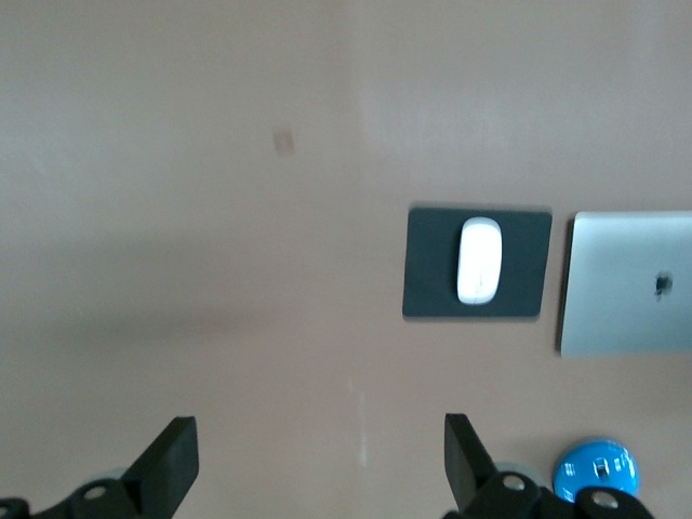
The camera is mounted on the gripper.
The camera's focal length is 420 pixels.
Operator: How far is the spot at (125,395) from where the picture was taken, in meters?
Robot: ~0.575 metres
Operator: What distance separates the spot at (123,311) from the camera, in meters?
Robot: ~0.552 metres
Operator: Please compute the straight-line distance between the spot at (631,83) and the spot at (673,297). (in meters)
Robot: ~0.324 metres
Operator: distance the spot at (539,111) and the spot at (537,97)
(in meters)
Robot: ~0.018 metres
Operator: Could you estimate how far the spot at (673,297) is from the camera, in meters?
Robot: ~0.633 metres
